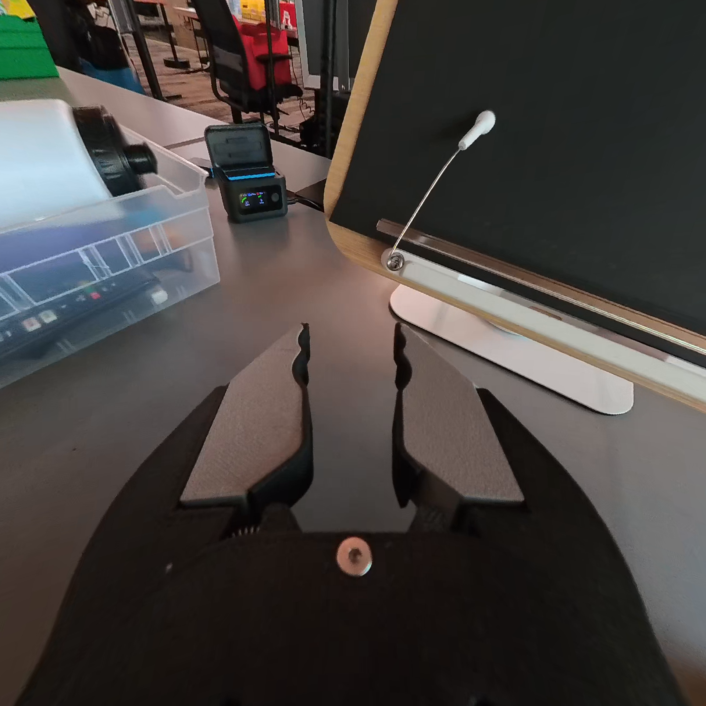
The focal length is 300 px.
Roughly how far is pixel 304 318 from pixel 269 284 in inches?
2.47

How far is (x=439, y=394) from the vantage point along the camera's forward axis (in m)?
0.091

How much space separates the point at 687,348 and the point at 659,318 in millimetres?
20

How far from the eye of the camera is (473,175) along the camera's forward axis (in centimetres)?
17.7

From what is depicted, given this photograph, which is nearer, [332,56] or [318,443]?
[318,443]

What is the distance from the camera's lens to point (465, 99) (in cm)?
17.1

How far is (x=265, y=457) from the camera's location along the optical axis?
7.1 cm

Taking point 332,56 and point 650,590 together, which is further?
point 332,56

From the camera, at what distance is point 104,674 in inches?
1.50

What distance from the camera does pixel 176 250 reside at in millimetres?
248

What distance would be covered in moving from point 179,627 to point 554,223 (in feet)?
0.716

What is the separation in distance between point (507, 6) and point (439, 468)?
0.770 feet

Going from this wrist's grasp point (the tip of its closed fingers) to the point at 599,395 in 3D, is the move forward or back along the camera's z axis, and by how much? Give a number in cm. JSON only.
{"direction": "forward", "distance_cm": 9.5}

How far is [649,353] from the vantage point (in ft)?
0.500

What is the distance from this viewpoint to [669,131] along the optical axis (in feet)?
0.469

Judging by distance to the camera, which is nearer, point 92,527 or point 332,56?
point 92,527

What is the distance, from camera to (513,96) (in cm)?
16.2

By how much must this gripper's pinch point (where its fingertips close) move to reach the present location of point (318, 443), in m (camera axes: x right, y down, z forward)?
(-0.023, 0.077, 0.052)

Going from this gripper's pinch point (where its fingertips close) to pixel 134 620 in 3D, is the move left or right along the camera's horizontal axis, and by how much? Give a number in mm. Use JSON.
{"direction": "left", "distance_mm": 31}

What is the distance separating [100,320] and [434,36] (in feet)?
0.982

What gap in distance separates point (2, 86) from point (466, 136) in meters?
1.090

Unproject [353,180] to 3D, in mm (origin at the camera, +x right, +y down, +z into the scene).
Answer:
(0, -120, 206)

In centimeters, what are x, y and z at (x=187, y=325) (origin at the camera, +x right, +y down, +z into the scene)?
(-14.7, -2.5, 26.4)

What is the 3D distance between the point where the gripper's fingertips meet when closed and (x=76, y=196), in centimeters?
23.0

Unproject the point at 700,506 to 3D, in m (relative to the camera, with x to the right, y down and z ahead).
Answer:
(0.233, 0.103, 0.199)

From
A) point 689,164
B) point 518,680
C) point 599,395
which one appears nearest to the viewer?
point 518,680

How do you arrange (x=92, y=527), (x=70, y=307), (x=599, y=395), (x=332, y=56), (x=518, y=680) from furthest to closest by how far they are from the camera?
(x=332, y=56) > (x=599, y=395) > (x=70, y=307) > (x=92, y=527) > (x=518, y=680)
